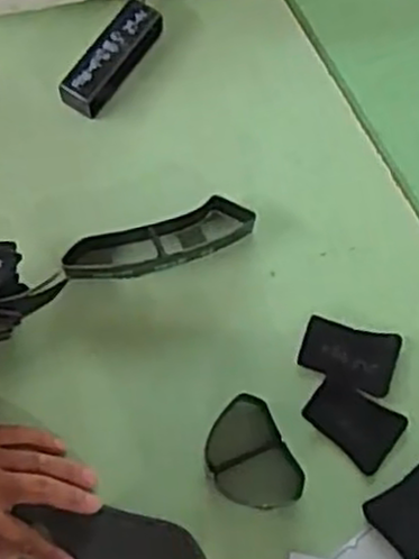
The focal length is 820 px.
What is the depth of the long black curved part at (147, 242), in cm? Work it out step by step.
Endpoints: (65, 276), (256, 213)
True span ≈ 16.6 cm
Span in pixels = √((256 - 65)² + (276 - 213)²) = 201 px
Depth = focal length · true span / span in pixels = 820 · 16.6 / 201 = 67.7 cm
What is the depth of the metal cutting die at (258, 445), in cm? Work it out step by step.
Endpoints: (232, 399), (288, 504)
True span ≈ 9.2 cm
Span in pixels = √((288 - 232)² + (504 - 399)²) = 119 px
Depth = focal length · true span / span in pixels = 820 · 9.2 / 119 = 63.4 cm
